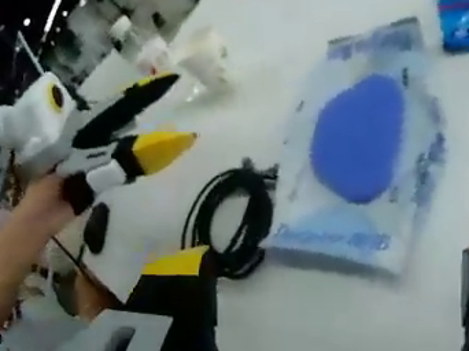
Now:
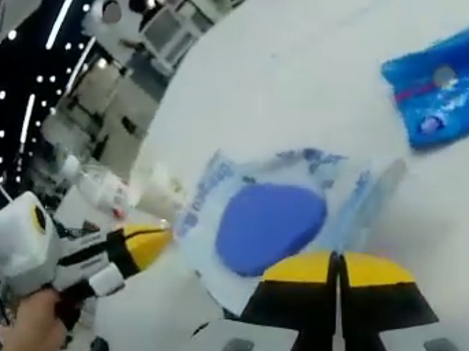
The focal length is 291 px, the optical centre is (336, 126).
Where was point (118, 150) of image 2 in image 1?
hidden
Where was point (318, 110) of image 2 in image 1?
[368, 9]
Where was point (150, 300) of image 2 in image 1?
hidden
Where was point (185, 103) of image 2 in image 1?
out of view
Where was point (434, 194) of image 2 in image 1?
[453, 84]
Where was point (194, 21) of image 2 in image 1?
out of view
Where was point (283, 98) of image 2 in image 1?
out of view
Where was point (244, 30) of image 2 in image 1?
out of view
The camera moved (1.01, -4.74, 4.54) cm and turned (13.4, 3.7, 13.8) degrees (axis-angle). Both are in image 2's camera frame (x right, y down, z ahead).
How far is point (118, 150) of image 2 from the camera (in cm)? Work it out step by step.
Same point in image 1: hidden, so can't triangulate
Depth by eye ≈ 368.9 cm
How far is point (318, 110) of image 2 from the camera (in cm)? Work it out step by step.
Same point in image 1: (368, 9)
Lens distortion: too large to triangulate
Depth by eye ≈ 31.2 cm
